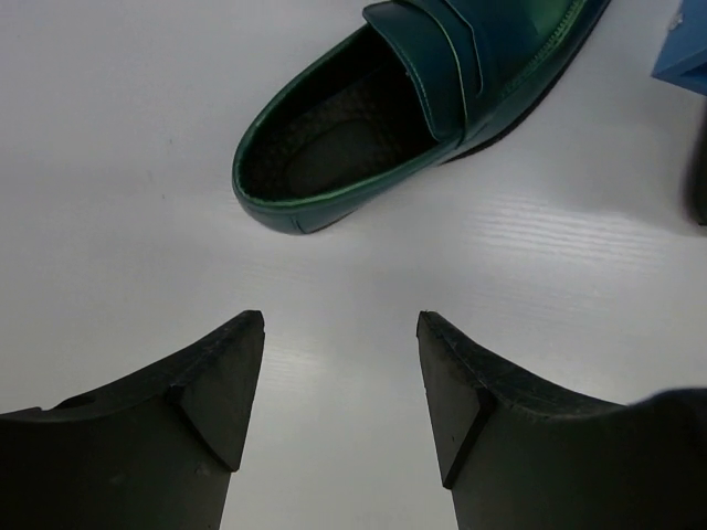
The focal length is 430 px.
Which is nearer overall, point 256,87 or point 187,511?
point 187,511

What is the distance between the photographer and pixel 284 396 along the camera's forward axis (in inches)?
13.73

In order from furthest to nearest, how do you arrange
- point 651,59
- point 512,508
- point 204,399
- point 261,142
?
point 651,59 → point 261,142 → point 204,399 → point 512,508

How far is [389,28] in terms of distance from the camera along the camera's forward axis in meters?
0.222

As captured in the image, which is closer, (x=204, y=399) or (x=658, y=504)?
(x=658, y=504)

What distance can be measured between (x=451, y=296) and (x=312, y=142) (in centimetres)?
15.4

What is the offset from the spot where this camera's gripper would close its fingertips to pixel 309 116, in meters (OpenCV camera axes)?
(-0.025, -0.117, 0.131)

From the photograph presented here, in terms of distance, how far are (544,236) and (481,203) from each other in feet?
0.178

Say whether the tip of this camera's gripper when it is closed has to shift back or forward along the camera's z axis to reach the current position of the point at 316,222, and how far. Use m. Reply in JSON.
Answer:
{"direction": "forward", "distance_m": 0.123}

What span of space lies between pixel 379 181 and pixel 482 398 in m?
0.185

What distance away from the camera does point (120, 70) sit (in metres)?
0.322

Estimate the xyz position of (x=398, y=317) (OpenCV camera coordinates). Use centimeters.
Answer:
(3.2, 3.6, 33.7)

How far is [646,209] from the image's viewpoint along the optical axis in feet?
1.048

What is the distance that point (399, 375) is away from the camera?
1.125ft

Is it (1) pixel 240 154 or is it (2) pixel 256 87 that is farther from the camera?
(2) pixel 256 87

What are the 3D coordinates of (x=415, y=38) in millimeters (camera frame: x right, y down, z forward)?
(31, -122, 224)

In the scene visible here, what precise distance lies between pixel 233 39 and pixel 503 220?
24.1 cm

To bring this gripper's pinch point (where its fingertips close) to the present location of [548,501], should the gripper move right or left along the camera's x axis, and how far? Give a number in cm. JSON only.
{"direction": "right", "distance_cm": 3.1}

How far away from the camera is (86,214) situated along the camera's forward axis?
0.337 meters

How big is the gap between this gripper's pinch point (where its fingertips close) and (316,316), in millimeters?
193

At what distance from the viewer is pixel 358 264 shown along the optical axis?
33.3 cm

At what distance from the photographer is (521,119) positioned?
0.309m

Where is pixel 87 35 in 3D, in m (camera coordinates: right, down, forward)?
(-0.201, -0.176, 0.320)

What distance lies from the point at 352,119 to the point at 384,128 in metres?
0.022

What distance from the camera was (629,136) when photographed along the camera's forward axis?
12.34 inches

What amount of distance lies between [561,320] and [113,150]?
1.213 feet

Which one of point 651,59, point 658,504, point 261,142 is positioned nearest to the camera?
point 658,504
